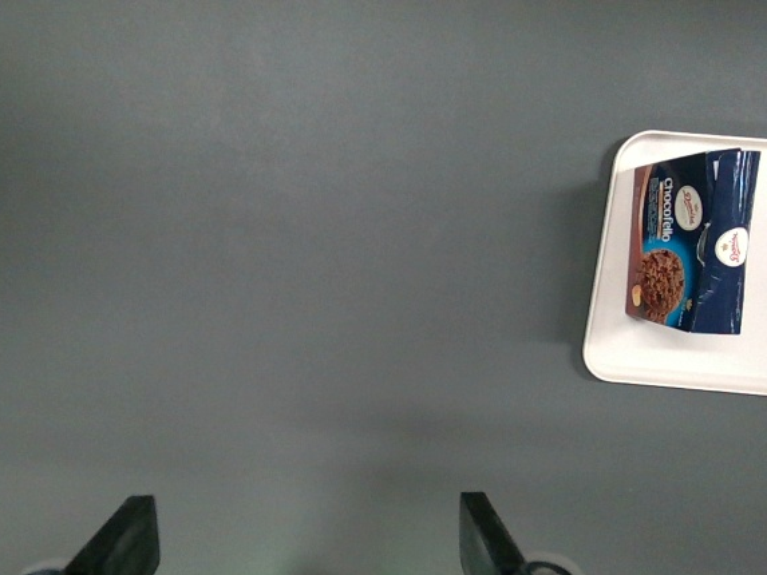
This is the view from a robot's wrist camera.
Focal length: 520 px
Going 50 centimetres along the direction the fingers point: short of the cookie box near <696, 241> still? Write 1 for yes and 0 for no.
0
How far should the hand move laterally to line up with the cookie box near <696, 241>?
0.308 metres right to line up with the cookie box near <696, 241>.
